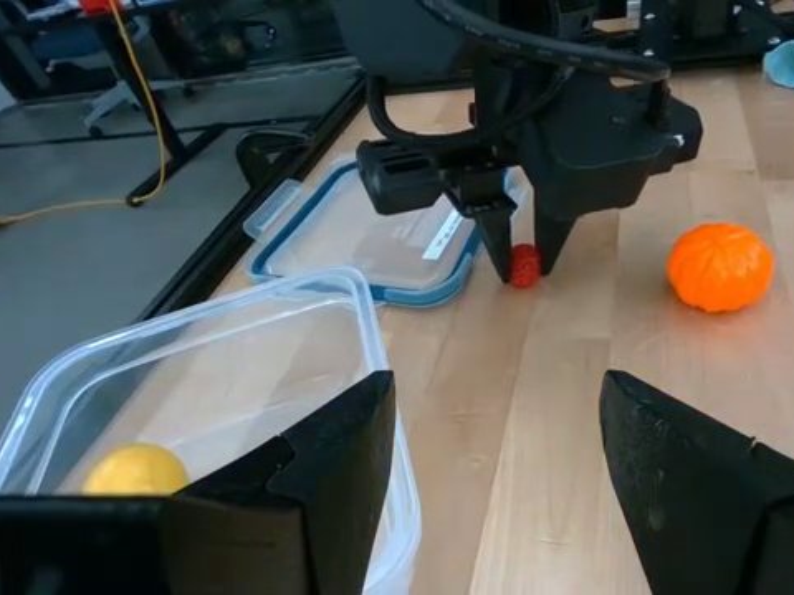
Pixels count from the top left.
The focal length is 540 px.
Question: Measuring the blue-rimmed lid's sideways offset from the gripper along the camera's left-to-right axis, is it positive or negative?
Answer: Negative.

Question: From which side of the photo should a sideways-moving cover start so that the blue-rimmed lid stays visible longer than the red berry, left or right?
Answer: Right.

